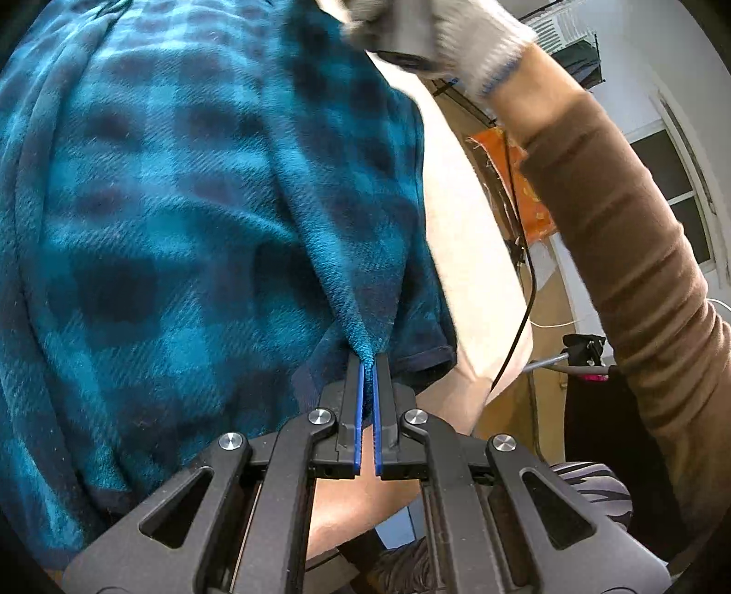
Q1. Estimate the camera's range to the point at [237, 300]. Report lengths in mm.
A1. 126 mm, roughly.

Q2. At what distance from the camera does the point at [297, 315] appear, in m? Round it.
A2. About 0.15 m.

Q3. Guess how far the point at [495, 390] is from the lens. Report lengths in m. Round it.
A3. It's 0.30 m away.

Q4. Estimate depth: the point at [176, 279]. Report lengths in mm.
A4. Estimated at 106 mm.

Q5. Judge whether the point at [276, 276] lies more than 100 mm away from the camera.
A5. yes

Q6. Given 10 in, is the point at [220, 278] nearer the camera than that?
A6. yes

